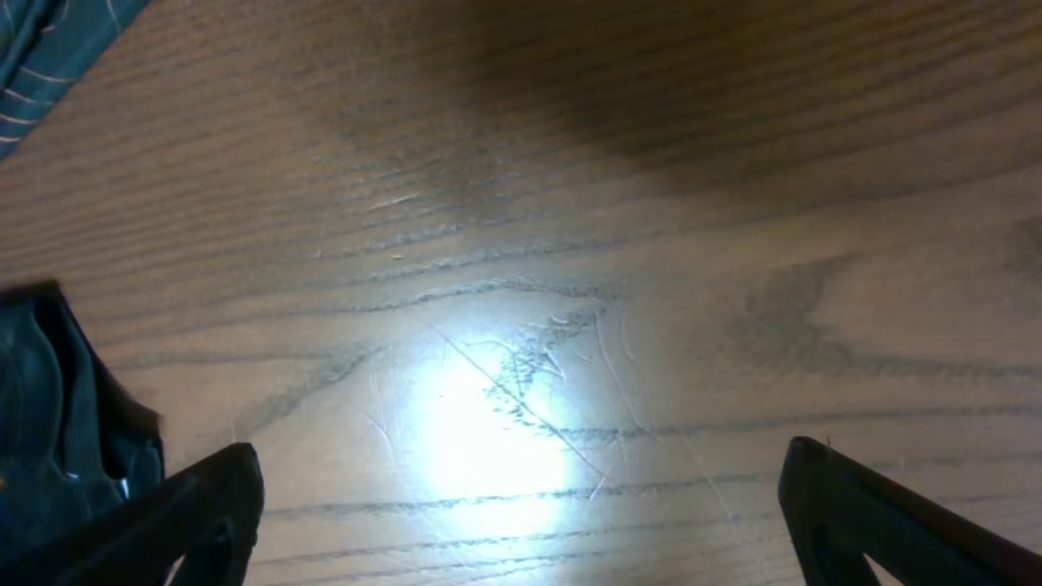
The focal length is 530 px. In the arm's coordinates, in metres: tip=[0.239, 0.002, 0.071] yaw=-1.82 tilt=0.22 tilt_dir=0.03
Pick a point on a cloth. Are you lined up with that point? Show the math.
Cloth: pixel (56, 31)
Spot straight below the gripper: (532, 338)
Error right in the picture ~ -0.150 m
Error up in the picture ~ 0.097 m
Picture right, in the arm's axes = (cos(yaw), sin(yaw)) = (cos(-1.82), sin(-1.82)) = (-0.247, -0.969)
Picture up, in the arm's axes = (-sin(yaw), cos(yaw)) = (0.969, -0.247)
Move = error right * picture right + error up * picture up = -0.150 * (-0.247, -0.969) + 0.097 * (0.969, -0.247) = (0.131, 0.121) m
New position = tip + move = (0.239, 0.002) + (0.131, 0.121) = (0.370, 0.123) m
Distance to move = sqrt(0.131**2 + 0.121**2) = 0.178 m
Lined up (within 0.02 m)? 0.178 >= 0.02, so no
